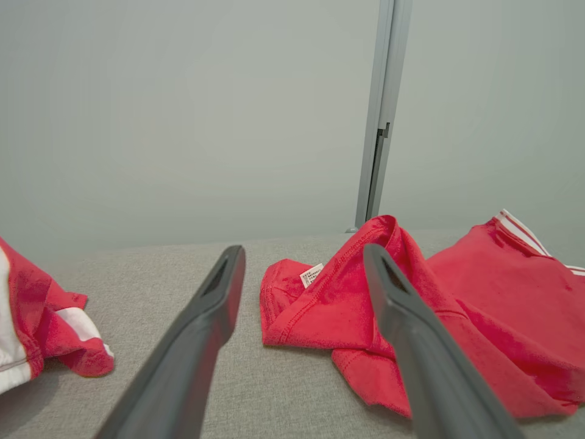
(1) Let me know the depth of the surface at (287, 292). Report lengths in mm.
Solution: The surface at (287, 292) sits about 291 millimetres away.
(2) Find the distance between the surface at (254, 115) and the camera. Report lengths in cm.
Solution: It's 61.9 centimetres away.
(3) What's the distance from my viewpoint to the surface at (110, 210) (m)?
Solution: Looks like 0.638 metres.
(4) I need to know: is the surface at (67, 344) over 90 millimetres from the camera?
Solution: Yes
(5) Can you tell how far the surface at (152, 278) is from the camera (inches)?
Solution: Depth: 14.1 inches.
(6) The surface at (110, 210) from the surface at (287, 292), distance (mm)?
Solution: About 515 millimetres apart.
